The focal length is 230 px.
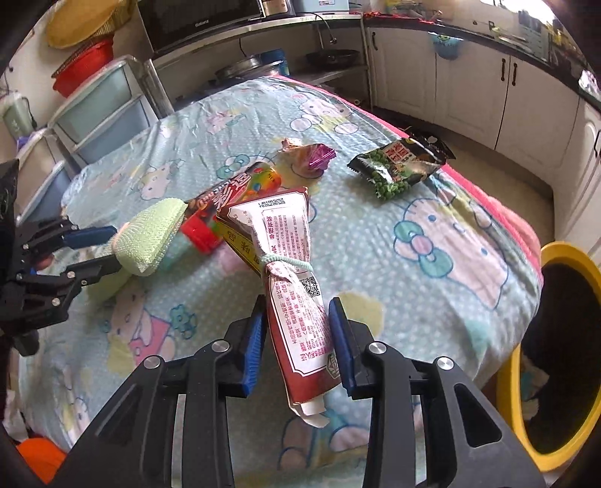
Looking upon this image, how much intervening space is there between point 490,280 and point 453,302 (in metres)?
0.036

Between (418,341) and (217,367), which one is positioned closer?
(217,367)

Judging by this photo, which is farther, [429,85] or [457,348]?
[429,85]

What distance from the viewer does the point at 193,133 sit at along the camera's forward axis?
354mm

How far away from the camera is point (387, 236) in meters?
0.153

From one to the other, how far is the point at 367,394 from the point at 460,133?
4.807 feet

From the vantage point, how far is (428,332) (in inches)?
4.28

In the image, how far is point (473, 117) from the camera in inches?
32.57

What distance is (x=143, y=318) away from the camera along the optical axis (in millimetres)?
151

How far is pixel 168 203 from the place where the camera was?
16.3 cm

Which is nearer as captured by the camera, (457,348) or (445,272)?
(457,348)

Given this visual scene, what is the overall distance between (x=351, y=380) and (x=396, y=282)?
3.18 inches

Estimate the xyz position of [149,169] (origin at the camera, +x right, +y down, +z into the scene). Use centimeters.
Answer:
(-25.4, -13.0, 31.6)

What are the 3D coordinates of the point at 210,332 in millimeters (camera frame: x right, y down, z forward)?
(-58, 57, 137)

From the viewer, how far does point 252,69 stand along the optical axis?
0.782m

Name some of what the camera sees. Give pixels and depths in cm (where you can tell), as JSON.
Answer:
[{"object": "green pea bag", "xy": [398, 165], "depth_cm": 17.7}, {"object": "yellow bin", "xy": [556, 259]}, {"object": "red tied packet", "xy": [289, 270], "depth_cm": 11.0}]

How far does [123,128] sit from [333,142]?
0.798m

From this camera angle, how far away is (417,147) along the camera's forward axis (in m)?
0.173
